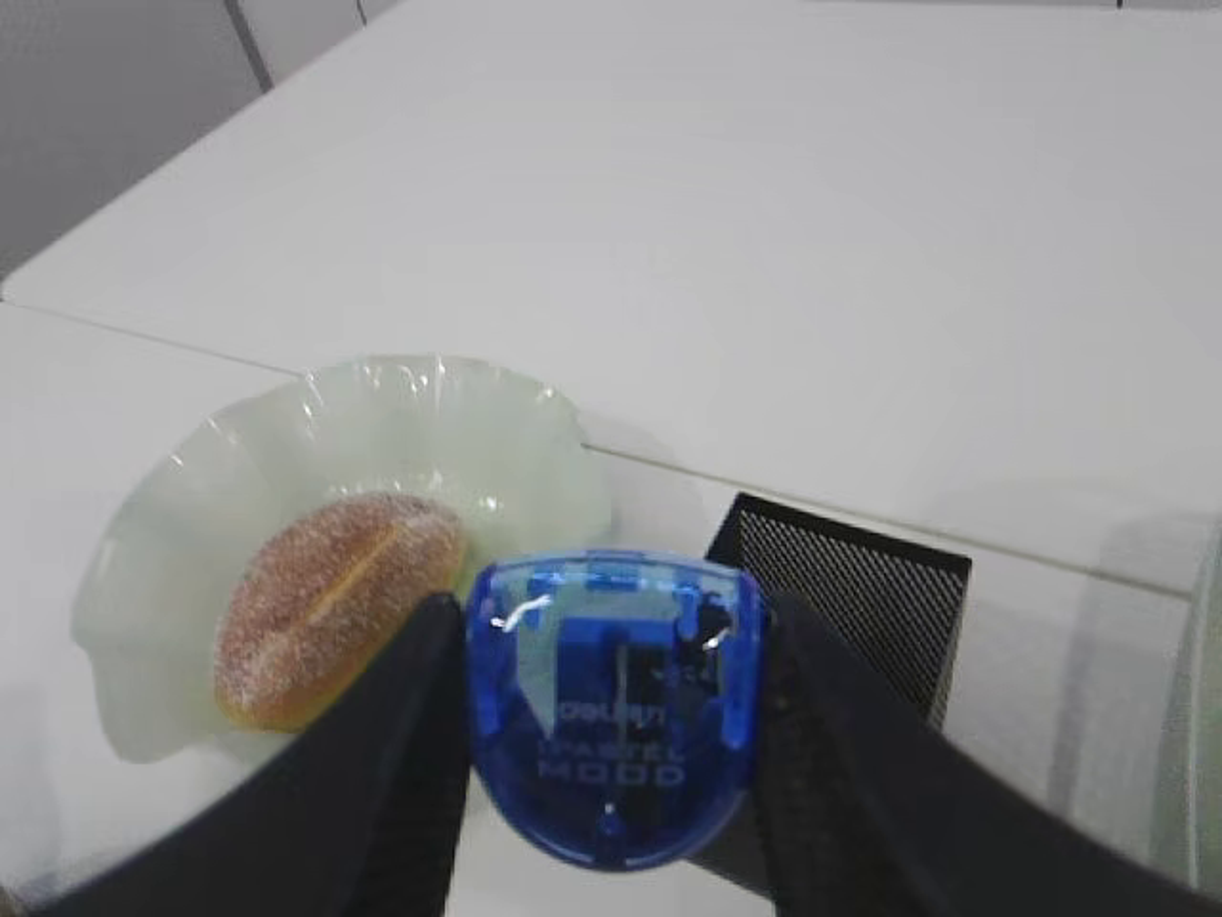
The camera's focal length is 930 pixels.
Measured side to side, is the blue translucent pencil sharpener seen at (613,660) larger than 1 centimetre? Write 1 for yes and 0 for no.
1
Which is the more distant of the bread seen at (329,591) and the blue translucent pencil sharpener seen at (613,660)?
The bread
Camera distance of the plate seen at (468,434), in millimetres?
453 millimetres
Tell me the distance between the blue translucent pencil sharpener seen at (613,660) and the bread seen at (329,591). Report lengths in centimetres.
27.2 centimetres
